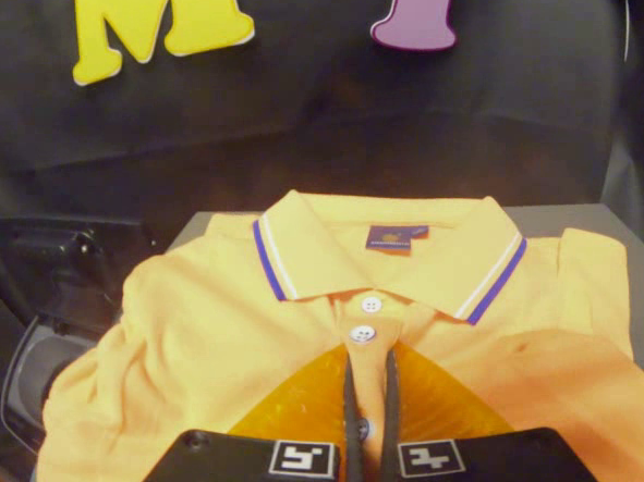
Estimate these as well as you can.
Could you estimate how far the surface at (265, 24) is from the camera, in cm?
43.3 centimetres
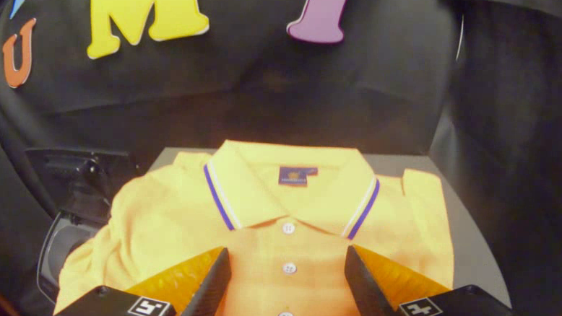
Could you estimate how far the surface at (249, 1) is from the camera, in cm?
40.3 centimetres
